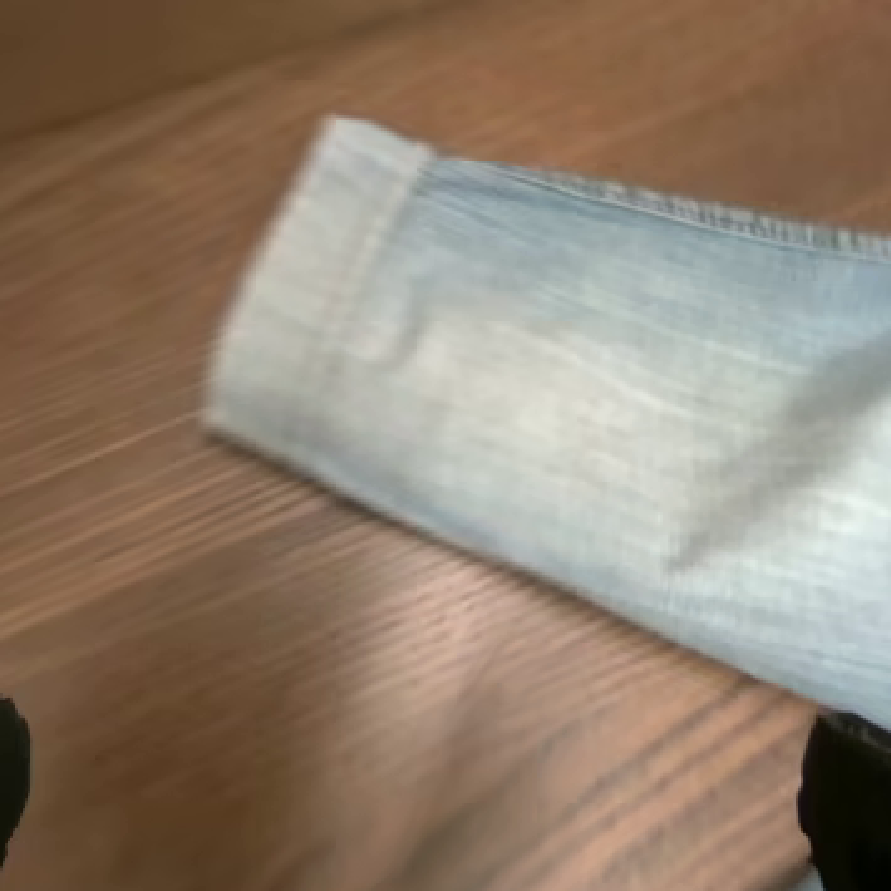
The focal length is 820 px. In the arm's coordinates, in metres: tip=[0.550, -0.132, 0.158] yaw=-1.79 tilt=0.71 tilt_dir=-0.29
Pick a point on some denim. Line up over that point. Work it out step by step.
Denim: at (837, 442)
Spot straight below the gripper: (383, 694)
Gap right in the image ~ 0.139 m
Gap up in the image ~ 0.076 m
Image right, in the arm's axes = (cos(yaw), sin(yaw)) = (cos(-1.79), sin(-1.79)) = (-0.217, -0.976)
Image up, in the arm's axes = (-sin(yaw), cos(yaw)) = (0.976, -0.217)
Move = gap right * image right + gap up * image up = 0.139 * (-0.217, -0.976) + 0.076 * (0.976, -0.217) = (0.044, -0.152) m
Target = tip + move = (0.550, -0.132) + (0.044, -0.152) = (0.594, -0.284) m
Distance to move = sqrt(0.044**2 + (-0.152)**2) = 0.158 m
Already lined up (within 0.02 m)? 0.158 >= 0.02, so no
